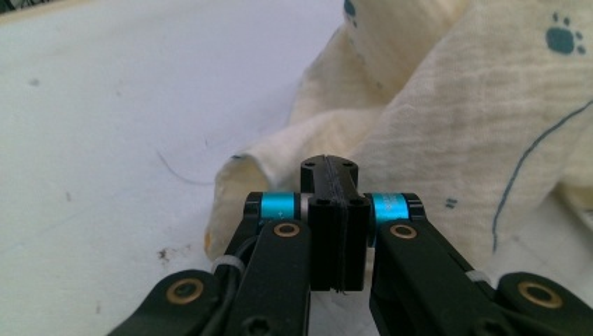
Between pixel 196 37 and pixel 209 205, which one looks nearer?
pixel 209 205

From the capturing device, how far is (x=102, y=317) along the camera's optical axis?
106 millimetres

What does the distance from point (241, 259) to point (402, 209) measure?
0.146 ft

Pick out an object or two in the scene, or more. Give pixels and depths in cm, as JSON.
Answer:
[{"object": "cloth", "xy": [453, 126], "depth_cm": 9.8}]

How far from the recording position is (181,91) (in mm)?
179

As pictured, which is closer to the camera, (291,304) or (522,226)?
(291,304)

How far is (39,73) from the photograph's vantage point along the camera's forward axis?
0.629 feet

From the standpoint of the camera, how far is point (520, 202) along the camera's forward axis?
98 millimetres

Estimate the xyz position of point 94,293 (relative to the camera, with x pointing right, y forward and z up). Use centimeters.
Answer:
(-7.4, 11.1, -4.6)

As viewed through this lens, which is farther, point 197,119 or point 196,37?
point 196,37

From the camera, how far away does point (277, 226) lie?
0.074 meters

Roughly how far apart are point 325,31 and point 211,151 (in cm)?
12.8

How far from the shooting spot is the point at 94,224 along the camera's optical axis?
12.7 cm

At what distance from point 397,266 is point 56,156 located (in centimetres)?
16.8

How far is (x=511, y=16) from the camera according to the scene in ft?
0.305

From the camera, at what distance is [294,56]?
0.199 m

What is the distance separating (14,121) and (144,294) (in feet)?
0.442

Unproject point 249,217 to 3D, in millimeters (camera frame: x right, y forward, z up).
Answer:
(-13, 84, -14)
